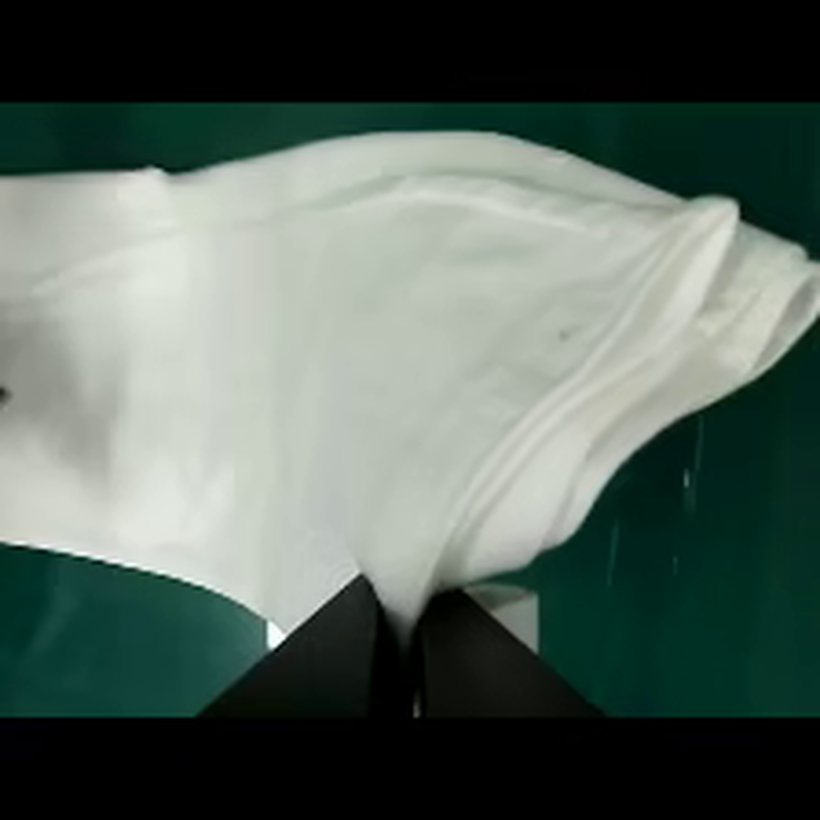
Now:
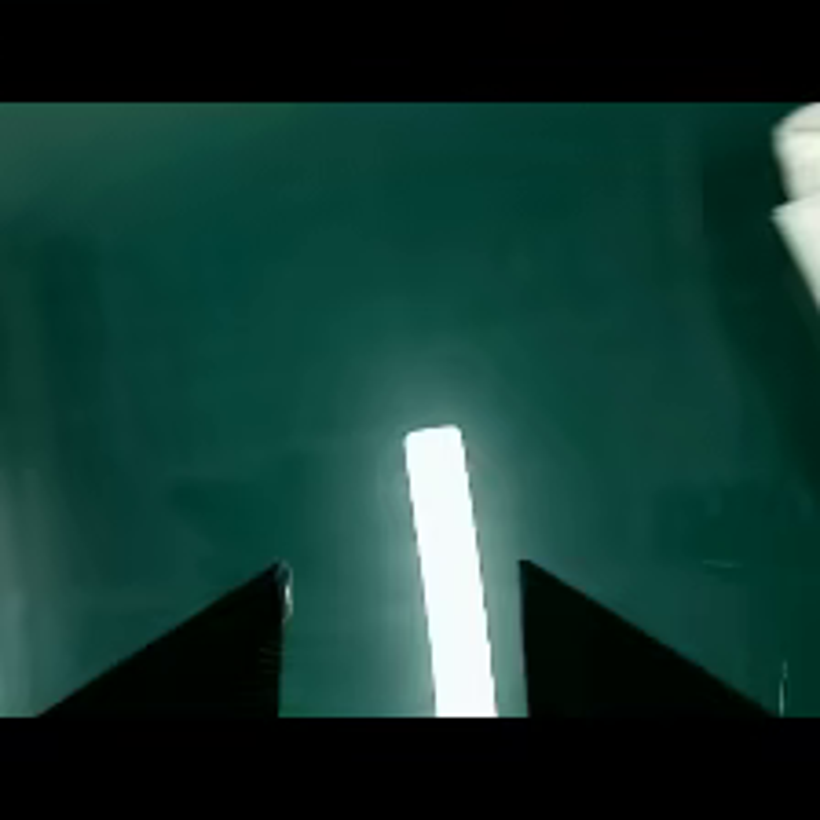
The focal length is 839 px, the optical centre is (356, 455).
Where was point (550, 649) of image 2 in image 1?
on the gripper
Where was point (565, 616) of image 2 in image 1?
on the gripper
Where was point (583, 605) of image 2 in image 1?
on the gripper
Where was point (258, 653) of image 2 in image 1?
on the gripper
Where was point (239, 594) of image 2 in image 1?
on the gripper
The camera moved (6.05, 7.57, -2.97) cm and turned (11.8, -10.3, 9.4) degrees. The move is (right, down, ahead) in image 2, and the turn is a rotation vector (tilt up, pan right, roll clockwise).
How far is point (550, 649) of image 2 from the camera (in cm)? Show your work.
Same point in image 1: it moves with the camera, so can't triangulate
Depth ≈ 14.1 cm
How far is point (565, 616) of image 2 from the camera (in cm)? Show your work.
Same point in image 1: it moves with the camera, so can't triangulate
Depth ≈ 13.7 cm
